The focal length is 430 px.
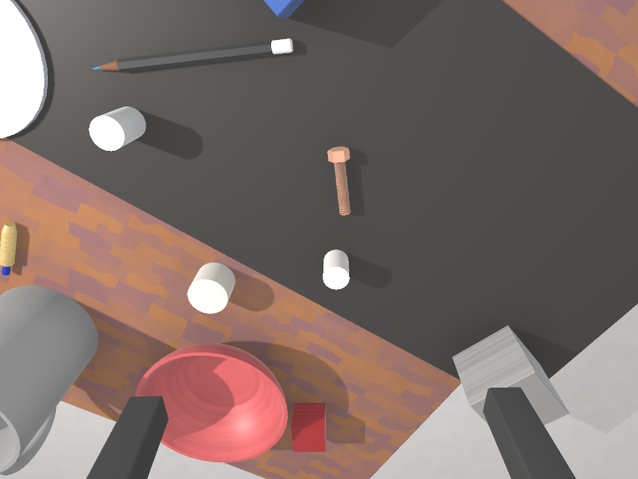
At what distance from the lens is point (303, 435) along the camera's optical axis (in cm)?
37.4

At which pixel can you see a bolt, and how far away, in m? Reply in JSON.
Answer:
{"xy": [341, 176], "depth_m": 0.286}

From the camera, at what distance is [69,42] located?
0.264 metres

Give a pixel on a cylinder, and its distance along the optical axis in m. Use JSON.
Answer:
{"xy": [211, 288], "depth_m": 0.313}

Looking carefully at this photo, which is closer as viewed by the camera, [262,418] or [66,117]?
[66,117]

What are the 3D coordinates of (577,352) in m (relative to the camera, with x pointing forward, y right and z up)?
(0.357, 0.215, -0.094)

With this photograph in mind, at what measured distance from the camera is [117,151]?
0.963ft

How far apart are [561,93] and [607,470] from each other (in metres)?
1.610

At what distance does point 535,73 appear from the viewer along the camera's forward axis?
0.263m

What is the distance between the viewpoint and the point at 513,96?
0.883 feet

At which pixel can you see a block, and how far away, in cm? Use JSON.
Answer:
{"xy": [308, 427], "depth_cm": 37.2}

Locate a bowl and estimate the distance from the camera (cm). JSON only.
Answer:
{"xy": [217, 403], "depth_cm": 39.5}

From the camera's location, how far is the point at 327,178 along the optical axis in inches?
11.70

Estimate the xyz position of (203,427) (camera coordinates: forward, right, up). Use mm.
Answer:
(390, -105, -171)

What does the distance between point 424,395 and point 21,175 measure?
1.211ft

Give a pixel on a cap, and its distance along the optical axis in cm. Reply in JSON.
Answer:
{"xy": [336, 270], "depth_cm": 29.9}

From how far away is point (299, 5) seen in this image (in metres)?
0.251

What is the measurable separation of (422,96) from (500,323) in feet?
0.634

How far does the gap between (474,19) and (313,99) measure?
0.105 meters

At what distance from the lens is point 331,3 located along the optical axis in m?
0.250

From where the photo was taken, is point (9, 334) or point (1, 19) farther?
point (9, 334)

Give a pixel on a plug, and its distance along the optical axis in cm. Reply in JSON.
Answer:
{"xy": [8, 247], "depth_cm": 32.3}
